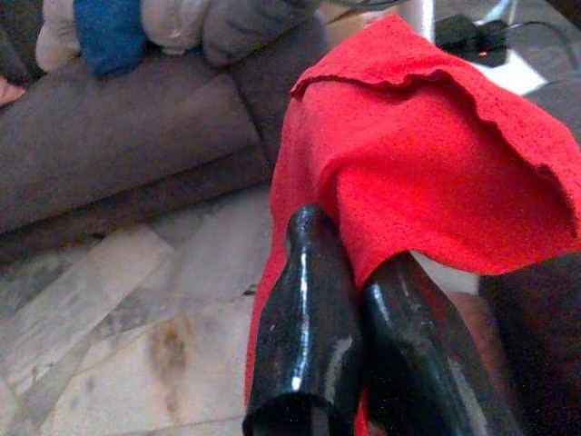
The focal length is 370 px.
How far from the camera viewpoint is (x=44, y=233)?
1.012 metres

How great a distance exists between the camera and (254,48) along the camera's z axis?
2.304 ft

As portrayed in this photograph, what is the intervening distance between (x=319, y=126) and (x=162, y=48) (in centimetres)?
87.0

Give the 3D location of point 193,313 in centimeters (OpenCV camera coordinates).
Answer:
(-22.8, 24.1, 87.2)

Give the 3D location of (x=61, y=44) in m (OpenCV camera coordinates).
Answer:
(-0.629, -0.467, 1.005)

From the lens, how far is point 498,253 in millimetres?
67

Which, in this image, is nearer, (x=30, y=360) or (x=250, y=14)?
(x=250, y=14)

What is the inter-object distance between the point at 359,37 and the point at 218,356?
2.561 ft

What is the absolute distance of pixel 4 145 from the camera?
85.8cm

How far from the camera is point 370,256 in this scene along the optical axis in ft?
0.207

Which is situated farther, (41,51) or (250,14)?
(41,51)

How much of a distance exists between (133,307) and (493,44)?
97.4 cm

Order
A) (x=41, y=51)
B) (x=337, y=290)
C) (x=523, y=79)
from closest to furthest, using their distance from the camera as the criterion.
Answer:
(x=337, y=290)
(x=523, y=79)
(x=41, y=51)

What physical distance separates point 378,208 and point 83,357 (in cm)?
101.9

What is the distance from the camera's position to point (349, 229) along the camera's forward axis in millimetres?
69

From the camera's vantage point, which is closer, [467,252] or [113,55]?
[467,252]

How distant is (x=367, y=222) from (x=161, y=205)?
3.278ft

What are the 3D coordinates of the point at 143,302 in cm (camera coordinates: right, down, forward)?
(-37.1, 22.9, 93.0)

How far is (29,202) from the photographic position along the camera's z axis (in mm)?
889

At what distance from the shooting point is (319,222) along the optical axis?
0.235ft

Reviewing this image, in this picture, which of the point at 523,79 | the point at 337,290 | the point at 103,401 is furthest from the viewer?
the point at 103,401

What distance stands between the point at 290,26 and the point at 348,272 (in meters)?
0.712

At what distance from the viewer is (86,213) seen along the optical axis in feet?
3.201
